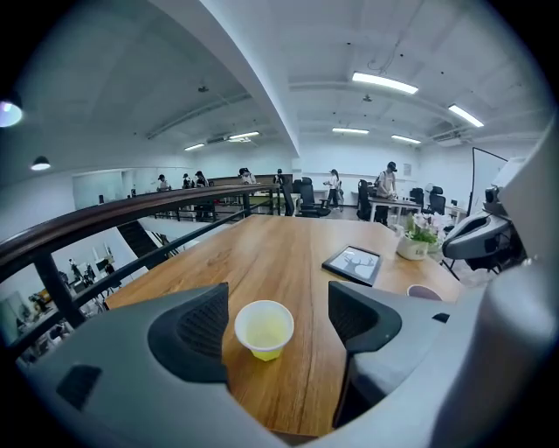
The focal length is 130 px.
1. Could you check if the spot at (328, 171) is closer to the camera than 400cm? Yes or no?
no
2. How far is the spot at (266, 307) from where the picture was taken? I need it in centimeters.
17.1cm
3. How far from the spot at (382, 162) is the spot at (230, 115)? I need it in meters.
6.035m
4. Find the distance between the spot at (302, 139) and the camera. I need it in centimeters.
501.3cm
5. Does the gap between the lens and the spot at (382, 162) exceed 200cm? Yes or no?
yes
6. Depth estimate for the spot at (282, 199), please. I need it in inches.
101.9in
